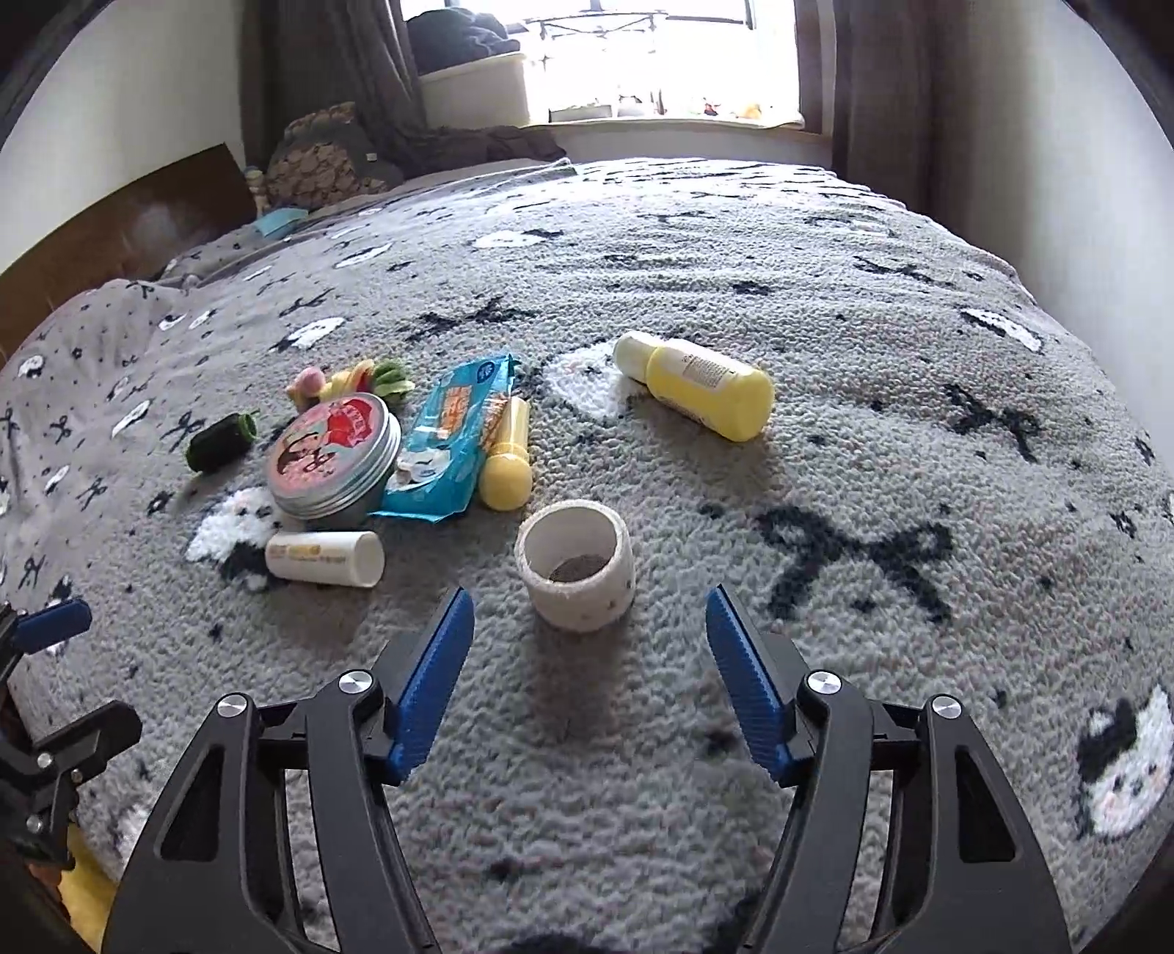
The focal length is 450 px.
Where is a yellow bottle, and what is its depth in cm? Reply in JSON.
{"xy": [706, 385], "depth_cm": 17.5}
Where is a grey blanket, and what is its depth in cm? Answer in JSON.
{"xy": [588, 796], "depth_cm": 9.7}
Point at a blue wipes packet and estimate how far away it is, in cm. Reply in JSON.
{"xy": [446, 445], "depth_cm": 18.1}
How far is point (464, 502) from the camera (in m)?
0.161
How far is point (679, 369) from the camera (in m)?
0.185
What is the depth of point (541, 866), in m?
0.083
